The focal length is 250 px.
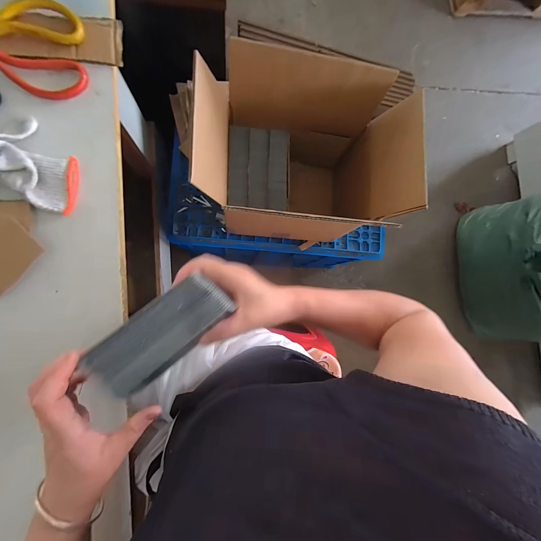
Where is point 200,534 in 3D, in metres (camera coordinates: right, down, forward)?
(-0.064, 0.239, 0.226)

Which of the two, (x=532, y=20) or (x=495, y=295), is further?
(x=532, y=20)

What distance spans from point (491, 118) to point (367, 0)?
2.844 feet

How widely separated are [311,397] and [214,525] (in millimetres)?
149

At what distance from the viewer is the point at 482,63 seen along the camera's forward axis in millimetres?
1307

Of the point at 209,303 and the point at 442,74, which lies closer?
the point at 209,303

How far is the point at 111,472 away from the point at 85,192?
31.3cm

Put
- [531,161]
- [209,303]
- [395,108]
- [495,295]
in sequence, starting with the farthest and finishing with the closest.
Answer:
1. [531,161]
2. [495,295]
3. [395,108]
4. [209,303]

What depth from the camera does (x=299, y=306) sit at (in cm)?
29.1

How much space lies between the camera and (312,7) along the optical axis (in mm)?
1215

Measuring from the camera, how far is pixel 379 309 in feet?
1.009

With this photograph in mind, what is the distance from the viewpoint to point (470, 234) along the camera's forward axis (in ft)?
3.637

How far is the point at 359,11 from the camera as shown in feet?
4.045

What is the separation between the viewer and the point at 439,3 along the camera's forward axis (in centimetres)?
121.4

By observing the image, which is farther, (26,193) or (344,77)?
(344,77)

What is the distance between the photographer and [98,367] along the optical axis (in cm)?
23.0

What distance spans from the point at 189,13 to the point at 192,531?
1.119m

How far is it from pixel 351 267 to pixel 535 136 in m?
1.054

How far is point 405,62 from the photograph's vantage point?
127.6cm

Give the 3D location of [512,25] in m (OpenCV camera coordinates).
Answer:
(1.255, -1.272, 1.294)

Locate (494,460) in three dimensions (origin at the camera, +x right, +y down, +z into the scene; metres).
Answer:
(0.120, 0.102, 0.134)

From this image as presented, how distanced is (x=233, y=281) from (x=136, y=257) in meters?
0.657

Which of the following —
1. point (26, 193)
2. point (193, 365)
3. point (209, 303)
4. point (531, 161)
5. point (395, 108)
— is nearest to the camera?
point (209, 303)
